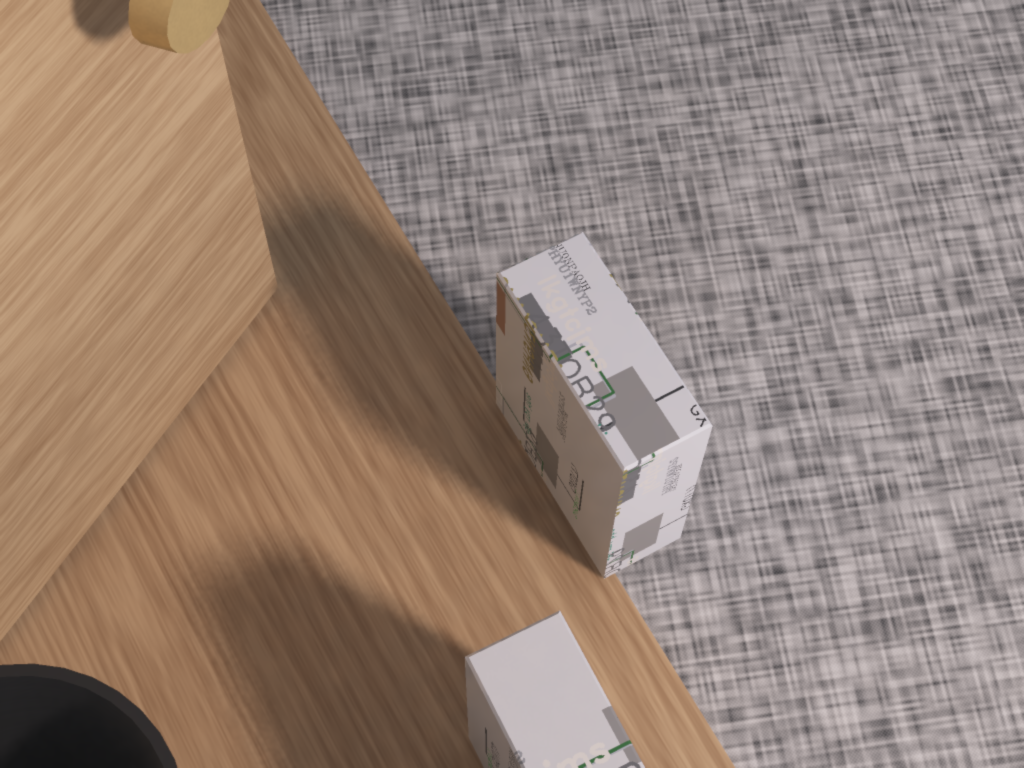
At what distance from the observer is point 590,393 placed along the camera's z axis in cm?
46.1

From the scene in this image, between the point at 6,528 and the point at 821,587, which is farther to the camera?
the point at 821,587

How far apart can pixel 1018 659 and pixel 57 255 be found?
0.312 m

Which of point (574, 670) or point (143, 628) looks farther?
point (143, 628)

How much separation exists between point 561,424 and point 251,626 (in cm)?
11.9

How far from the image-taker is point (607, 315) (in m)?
0.471

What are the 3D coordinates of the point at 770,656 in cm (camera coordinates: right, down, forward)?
(8.0, 8.5, 52.3)

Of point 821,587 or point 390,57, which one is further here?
point 390,57

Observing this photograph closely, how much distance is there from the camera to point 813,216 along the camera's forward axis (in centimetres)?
59.2

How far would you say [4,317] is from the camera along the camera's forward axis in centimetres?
42.2

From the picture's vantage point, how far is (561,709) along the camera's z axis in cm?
42.5

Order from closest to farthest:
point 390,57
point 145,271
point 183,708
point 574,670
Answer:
1. point 574,670
2. point 145,271
3. point 183,708
4. point 390,57

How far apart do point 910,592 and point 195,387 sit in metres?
0.239

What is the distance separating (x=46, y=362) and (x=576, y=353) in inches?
5.66

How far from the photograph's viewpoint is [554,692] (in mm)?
427

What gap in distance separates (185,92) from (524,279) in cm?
10.6

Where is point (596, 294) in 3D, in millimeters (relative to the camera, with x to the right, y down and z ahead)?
(24, -25, 474)

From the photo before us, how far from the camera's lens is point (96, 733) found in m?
0.427

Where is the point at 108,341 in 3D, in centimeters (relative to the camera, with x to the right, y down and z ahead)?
(-11.5, -1.2, 47.9)

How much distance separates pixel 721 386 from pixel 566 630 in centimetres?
15.4

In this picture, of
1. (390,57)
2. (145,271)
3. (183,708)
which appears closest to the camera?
(145,271)

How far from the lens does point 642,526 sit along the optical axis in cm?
50.3

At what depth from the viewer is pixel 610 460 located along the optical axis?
0.458m
